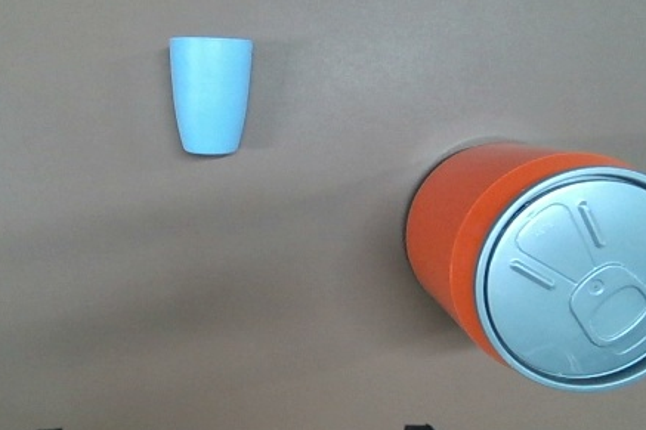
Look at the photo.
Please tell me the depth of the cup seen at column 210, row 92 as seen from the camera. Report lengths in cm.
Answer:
52.4 cm
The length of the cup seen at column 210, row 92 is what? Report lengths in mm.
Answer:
110 mm
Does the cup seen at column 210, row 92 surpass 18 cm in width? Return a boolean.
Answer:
false
